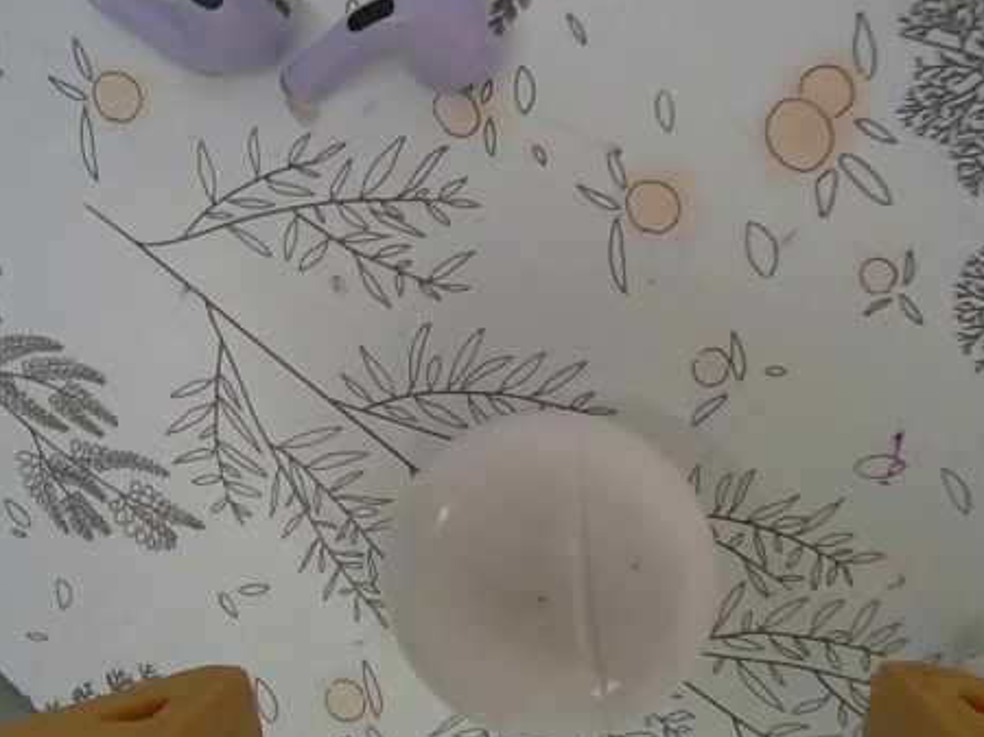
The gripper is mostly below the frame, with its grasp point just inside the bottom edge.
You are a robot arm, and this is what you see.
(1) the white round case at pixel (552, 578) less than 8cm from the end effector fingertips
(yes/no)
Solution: Yes
